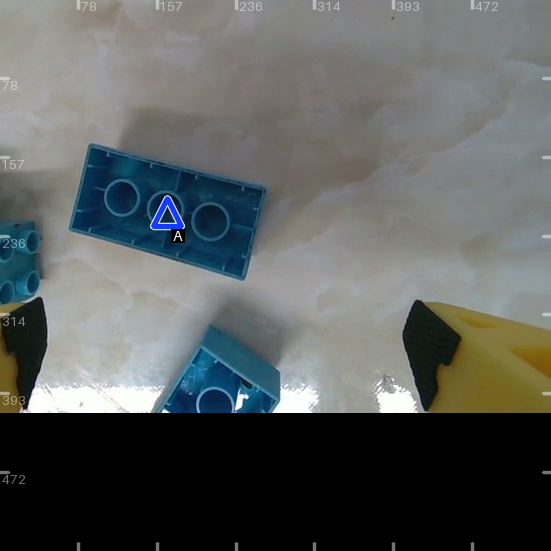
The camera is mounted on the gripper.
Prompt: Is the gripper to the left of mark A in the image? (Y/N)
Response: N.

